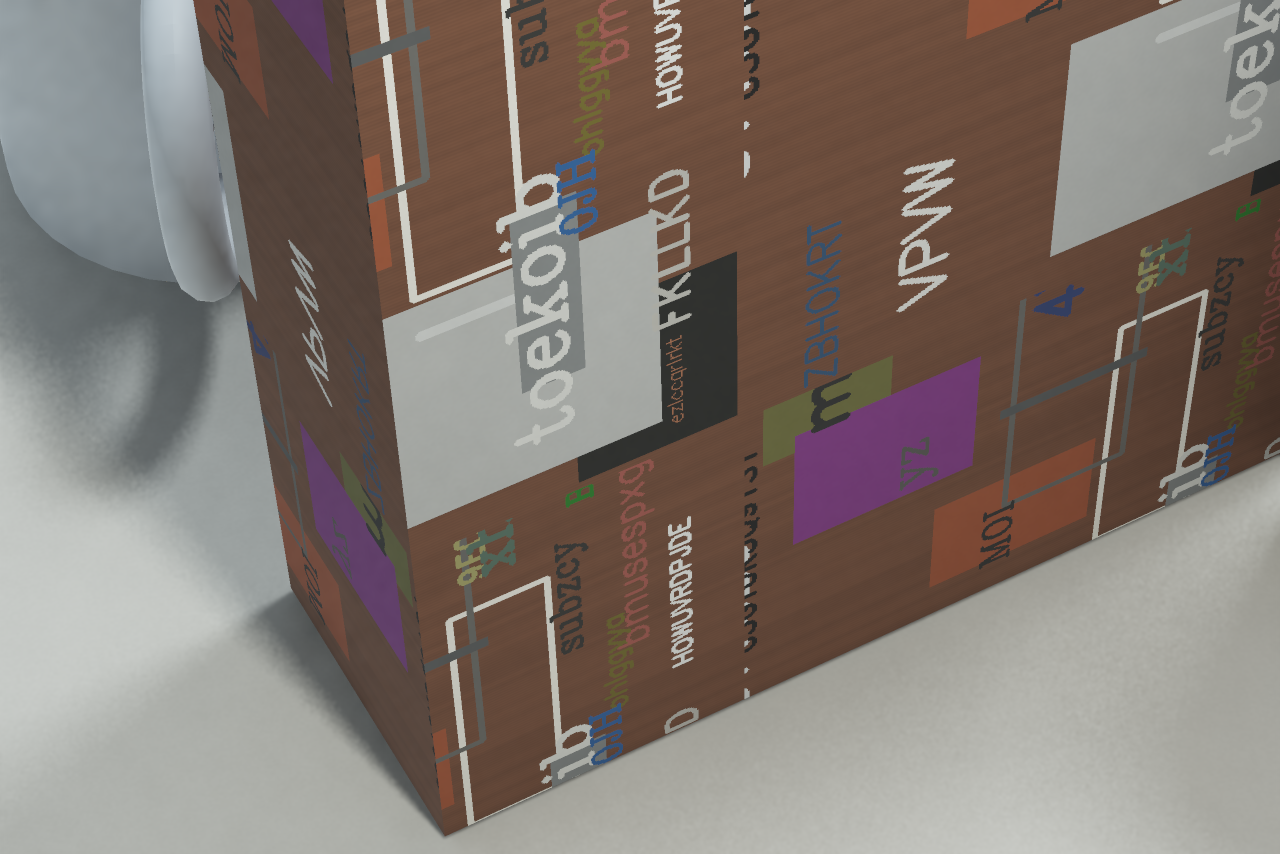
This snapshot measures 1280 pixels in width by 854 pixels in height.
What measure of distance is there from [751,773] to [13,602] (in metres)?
0.120

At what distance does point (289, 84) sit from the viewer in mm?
382

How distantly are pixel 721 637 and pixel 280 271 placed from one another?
9.0 centimetres

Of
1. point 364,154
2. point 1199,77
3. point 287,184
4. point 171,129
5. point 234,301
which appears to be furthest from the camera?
point 234,301

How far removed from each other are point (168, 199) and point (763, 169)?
11.8cm

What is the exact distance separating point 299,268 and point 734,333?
58 mm

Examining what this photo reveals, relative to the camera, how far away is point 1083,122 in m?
0.428

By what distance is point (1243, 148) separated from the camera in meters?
0.450

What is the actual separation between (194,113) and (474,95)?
119mm

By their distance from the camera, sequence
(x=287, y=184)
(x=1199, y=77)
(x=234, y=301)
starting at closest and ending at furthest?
(x=287, y=184) → (x=1199, y=77) → (x=234, y=301)

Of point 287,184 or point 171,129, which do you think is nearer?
point 287,184

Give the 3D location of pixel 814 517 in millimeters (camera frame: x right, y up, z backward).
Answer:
(25, -13, -458)

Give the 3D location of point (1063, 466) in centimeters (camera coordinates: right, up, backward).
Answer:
(6.4, -0.6, -48.2)

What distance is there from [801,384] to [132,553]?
126 millimetres

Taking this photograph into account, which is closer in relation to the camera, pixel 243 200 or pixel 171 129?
pixel 243 200

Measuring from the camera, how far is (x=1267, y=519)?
50.3cm

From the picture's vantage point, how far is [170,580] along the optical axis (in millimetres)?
500

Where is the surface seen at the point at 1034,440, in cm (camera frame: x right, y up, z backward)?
(5.9, -0.2, -47.3)

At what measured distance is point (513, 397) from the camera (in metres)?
0.407

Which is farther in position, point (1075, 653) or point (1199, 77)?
point (1075, 653)

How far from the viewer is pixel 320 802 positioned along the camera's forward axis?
0.471 m

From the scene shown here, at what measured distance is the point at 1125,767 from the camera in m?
0.472

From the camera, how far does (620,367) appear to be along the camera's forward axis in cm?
41.4
